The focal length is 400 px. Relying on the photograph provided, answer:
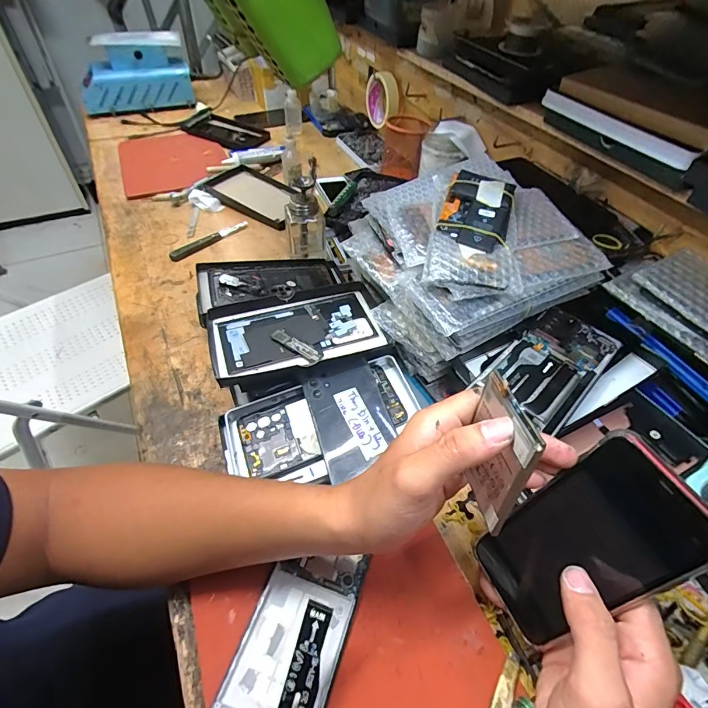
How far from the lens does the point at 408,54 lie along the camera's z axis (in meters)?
0.621

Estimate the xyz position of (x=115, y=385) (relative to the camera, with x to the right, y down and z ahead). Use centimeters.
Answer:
(-45.8, 6.0, 77.5)

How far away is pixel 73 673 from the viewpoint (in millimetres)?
411

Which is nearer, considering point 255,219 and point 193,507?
point 193,507

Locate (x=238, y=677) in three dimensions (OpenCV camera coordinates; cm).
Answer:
(-7.9, 22.1, 27.5)

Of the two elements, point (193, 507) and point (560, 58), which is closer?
point (193, 507)

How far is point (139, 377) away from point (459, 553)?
37.3 centimetres

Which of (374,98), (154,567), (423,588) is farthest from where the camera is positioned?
(374,98)

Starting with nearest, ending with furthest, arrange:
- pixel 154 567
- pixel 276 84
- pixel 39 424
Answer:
pixel 154 567
pixel 39 424
pixel 276 84

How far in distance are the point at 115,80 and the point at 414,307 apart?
87.7 cm

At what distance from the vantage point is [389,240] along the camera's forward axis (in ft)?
1.367

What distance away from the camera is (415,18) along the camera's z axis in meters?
0.596

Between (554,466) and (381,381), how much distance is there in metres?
0.189

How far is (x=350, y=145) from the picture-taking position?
85.7cm

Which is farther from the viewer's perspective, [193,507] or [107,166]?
[107,166]

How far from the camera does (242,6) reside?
302 mm

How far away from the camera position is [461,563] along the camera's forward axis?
341mm

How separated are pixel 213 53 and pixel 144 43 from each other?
82.5 centimetres

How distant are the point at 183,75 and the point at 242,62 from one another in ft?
0.442

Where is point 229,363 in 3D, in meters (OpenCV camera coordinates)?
(-0.126, 0.010, 0.407)

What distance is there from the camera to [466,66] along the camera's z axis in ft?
1.737

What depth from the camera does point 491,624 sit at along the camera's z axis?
310 millimetres

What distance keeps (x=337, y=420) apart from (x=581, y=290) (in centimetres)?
27.9
